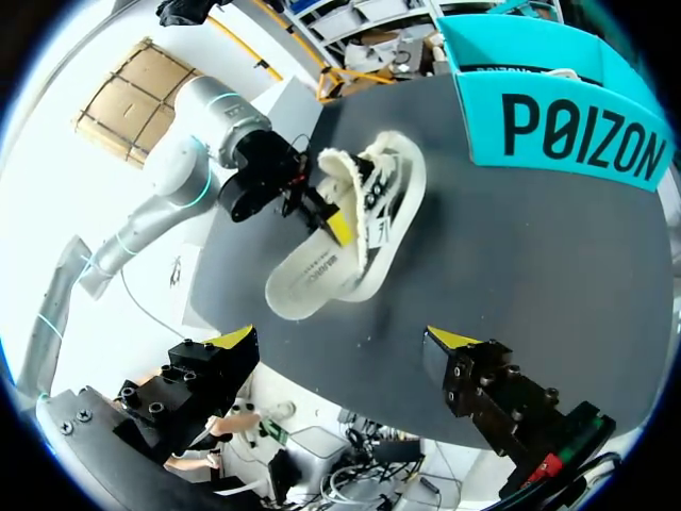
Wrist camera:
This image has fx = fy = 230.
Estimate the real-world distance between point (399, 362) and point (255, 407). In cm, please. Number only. 154.9
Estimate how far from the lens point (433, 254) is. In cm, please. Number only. 27.1
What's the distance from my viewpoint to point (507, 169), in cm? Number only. 24.1
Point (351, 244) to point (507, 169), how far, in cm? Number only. 25.0
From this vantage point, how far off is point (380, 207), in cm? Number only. 26.1
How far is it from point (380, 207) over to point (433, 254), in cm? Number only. 9.2
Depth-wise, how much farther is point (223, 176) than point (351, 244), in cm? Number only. 22.9
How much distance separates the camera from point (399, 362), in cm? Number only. 24.7
